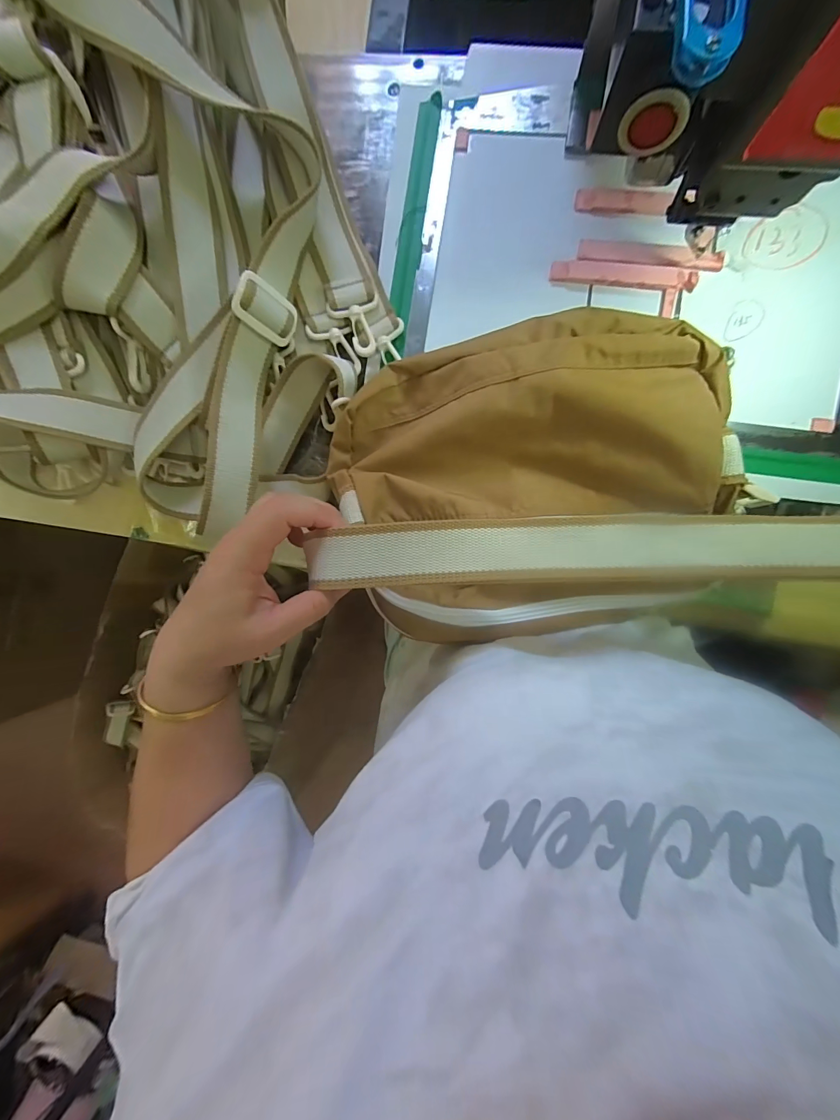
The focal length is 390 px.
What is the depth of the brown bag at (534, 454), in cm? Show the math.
Endpoints: (326, 475), (742, 475)
Actual size ≈ 30.6 cm
Size in the image = 742 - 326 = 416 px
Depth = focal length · actual size / size in the image = 390 · 30.6 / 416 = 28.7 cm
